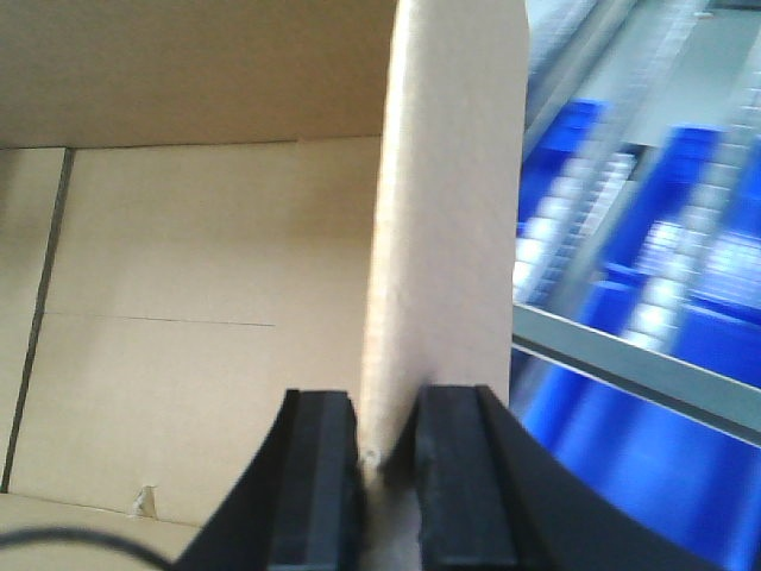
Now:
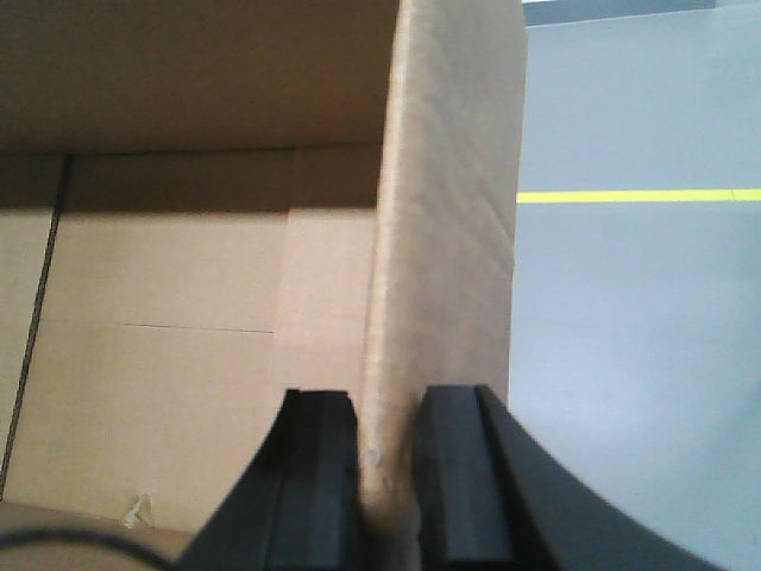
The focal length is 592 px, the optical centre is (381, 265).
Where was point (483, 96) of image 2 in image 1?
[485, 94]
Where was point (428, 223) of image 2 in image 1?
[429, 222]
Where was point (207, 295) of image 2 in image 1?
[209, 294]
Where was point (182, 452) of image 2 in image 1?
[184, 451]
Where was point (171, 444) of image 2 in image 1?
[173, 443]
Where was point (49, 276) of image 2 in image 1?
[51, 275]
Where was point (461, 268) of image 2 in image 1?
[463, 267]
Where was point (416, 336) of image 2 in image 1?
[417, 336]
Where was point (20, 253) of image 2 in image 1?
[22, 252]
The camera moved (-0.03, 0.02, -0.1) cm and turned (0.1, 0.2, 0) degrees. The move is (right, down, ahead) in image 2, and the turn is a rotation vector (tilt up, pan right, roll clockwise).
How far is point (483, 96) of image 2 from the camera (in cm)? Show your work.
In image 1: (485, 94)
Lens distortion: small
Corrected for the turn = (485, 94) rotated by (-0.1, -0.2, 0) degrees = (483, 95)
Shift in y = 95 − 96 = -1 px, too small to triangulate
Depth ≈ 17.2 cm
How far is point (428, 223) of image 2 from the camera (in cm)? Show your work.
In image 1: (429, 222)
Lens distortion: small
Corrected for the turn = (429, 222) rotated by (-0.1, -0.2, 0) degrees = (427, 223)
Shift in x = 427 − 428 = -1 px, too small to triangulate
Depth ≈ 12.5 cm
